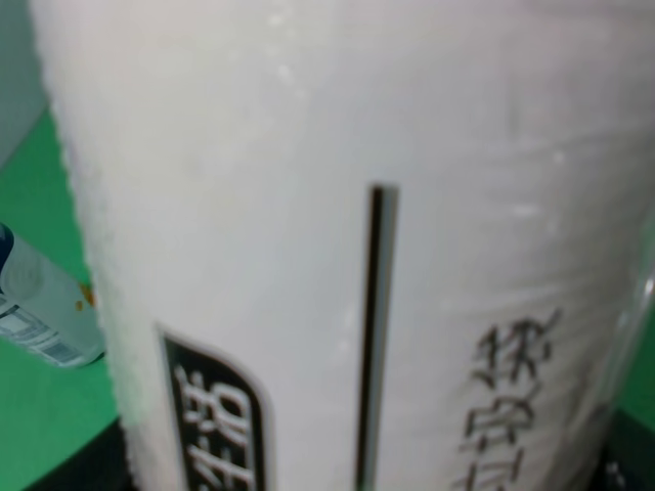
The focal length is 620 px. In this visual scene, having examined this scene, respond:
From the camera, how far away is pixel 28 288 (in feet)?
1.115

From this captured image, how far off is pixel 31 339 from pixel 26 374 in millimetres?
44

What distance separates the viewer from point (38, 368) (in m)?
0.390

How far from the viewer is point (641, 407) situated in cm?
29.6

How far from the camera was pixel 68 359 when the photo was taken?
380 millimetres

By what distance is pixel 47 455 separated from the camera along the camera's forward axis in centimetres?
35.5

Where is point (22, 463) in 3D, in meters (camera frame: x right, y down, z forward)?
(-0.173, 0.126, 0.356)

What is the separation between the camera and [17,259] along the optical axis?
33.4 centimetres

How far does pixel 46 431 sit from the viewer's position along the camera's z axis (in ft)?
1.193

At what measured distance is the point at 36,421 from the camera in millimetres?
368

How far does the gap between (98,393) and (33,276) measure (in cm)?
8.0

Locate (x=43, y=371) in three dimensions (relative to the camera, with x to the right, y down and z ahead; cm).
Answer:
(-17.5, 8.0, 38.8)

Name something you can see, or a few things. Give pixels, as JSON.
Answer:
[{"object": "black label", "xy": [216, 419]}, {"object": "canister", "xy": [358, 153]}]
